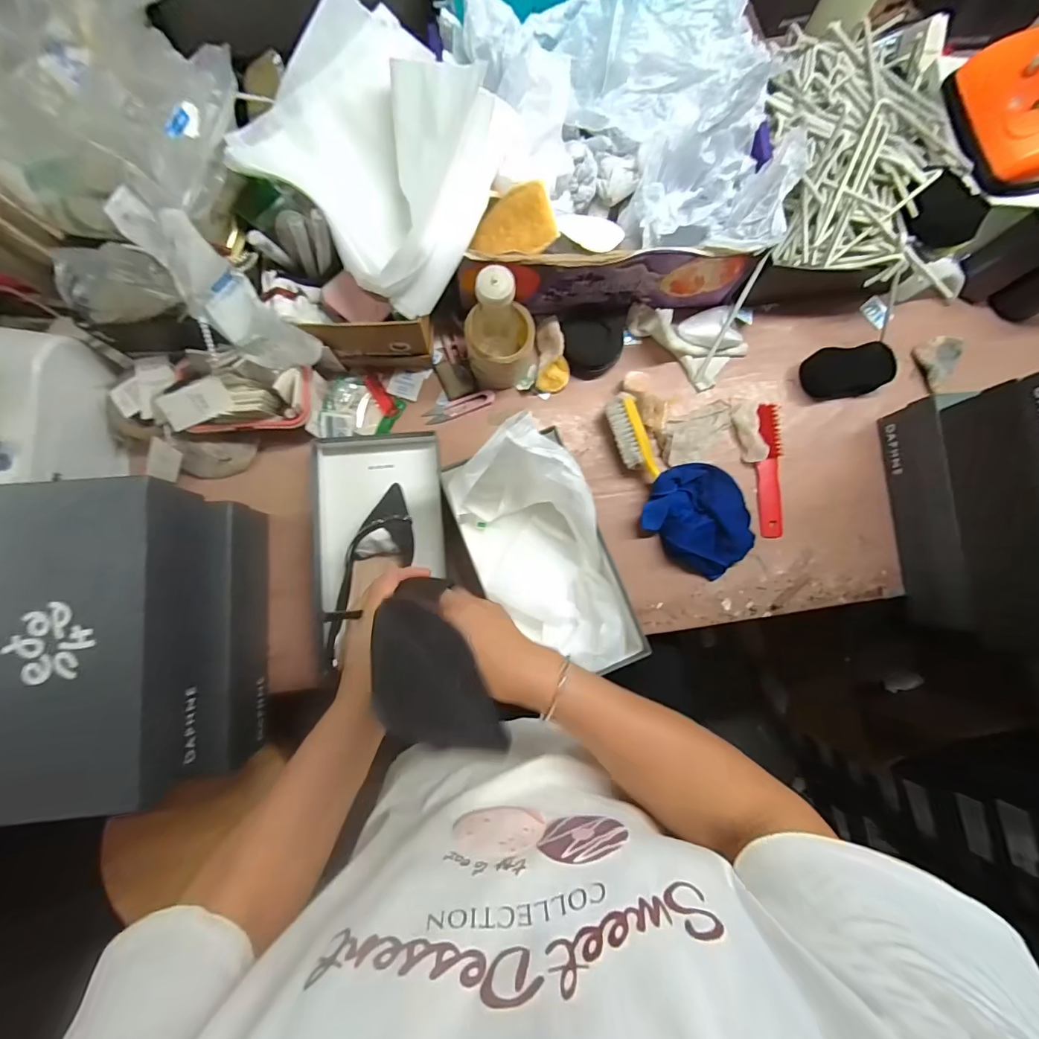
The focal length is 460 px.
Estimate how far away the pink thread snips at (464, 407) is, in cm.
64.9
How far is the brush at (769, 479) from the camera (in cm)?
64.8
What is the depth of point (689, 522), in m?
0.607
